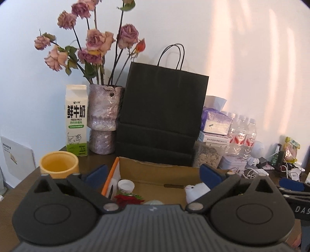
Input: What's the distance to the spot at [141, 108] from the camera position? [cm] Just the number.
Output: 45
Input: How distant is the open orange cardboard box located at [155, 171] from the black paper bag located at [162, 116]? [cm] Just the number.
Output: 17
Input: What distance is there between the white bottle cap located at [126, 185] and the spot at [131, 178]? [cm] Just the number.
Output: 5
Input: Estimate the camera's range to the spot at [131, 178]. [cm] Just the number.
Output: 38
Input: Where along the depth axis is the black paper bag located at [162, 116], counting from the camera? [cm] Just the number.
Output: 45
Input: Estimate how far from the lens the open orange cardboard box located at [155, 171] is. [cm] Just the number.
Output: 37
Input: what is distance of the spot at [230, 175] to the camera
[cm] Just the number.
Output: 9
